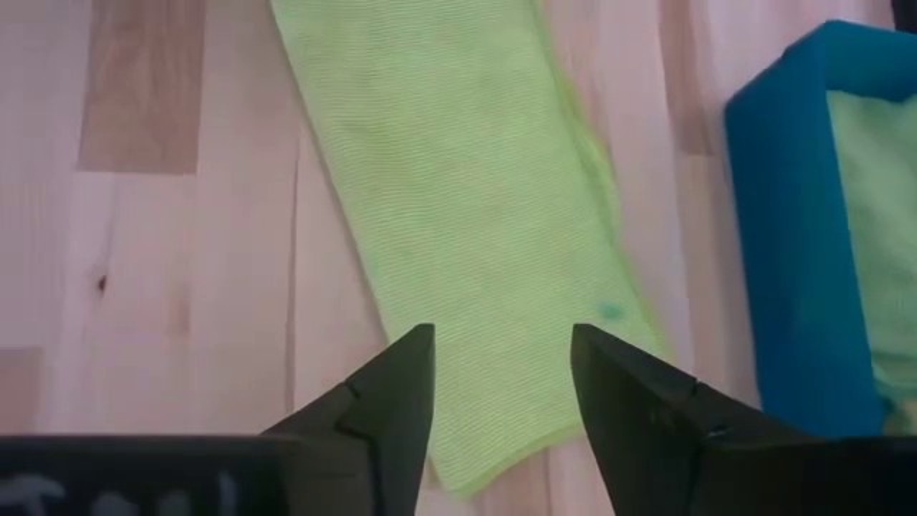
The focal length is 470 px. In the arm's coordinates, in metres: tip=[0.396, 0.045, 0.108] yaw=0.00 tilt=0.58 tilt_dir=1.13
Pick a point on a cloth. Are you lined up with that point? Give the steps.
Cloth: at (874, 123)
Going straight down, the gripper lands at: (415, 337)
Gap right in the image ~ 0.284 m
Gap up in the image ~ 0.132 m
Image right, in the arm's axes = (cos(yaw), sin(yaw)) = (cos(0.00), sin(0.00)) = (1.000, 0.000)
Image up, in the arm's axes = (-sin(yaw), cos(yaw)) = (0.000, 1.000)
Move = gap right * image right + gap up * image up = 0.284 * (1.000, 0.000) + 0.132 * (0.000, 1.000) = (0.284, 0.132) m
Target = tip + move = (0.396, 0.045) + (0.284, 0.132) = (0.680, 0.177) m
Length of the move = sqrt(0.284**2 + 0.132**2) = 0.313 m
Lined up (within 0.02 m)? 0.313 >= 0.02, so no
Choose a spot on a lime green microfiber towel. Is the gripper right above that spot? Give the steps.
Lime green microfiber towel: at (466, 159)
Going straight down, the gripper lands at: (415, 337)
Gap right in the image ~ 0.026 m
Gap up in the image ~ 0.093 m
Image right, in the arm's axes = (cos(yaw), sin(yaw)) = (cos(0.00), sin(0.00)) = (1.000, 0.000)
Image up, in the arm's axes = (-sin(yaw), cos(yaw)) = (0.000, 1.000)
Move = gap right * image right + gap up * image up = 0.026 * (1.000, 0.000) + 0.093 * (0.000, 1.000) = (0.026, 0.093) m
Target = tip + move = (0.396, 0.045) + (0.026, 0.093) = (0.422, 0.138) m
Length of the move = sqrt(0.026**2 + 0.093**2) = 0.097 m
Lined up (within 0.02 m)? 0.097 >= 0.02, so no
